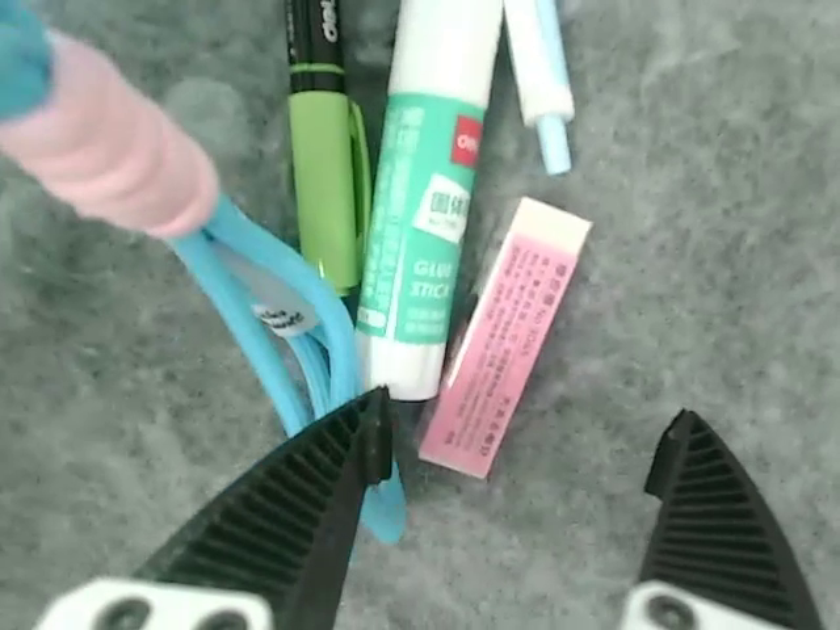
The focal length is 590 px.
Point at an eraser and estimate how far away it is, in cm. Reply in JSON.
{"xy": [505, 335], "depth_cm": 13.2}
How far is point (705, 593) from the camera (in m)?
0.08
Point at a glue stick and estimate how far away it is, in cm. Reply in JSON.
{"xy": [427, 197], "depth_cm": 12.1}
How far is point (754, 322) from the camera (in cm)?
14.3
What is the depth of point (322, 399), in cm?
13.5
